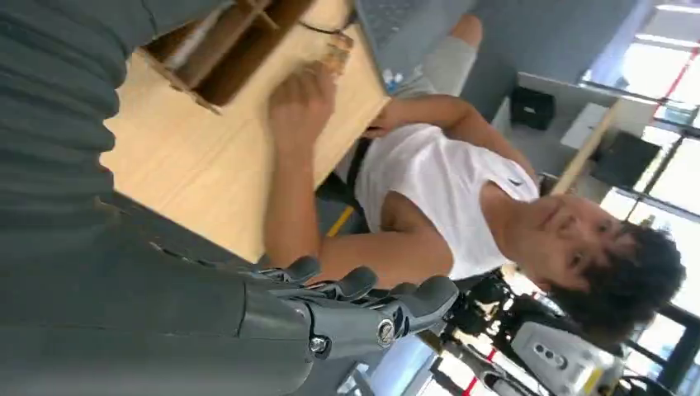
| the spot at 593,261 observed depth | 23 in. |
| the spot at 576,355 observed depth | 59 in. |
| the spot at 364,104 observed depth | 27 in. |
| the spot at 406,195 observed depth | 30 in. |
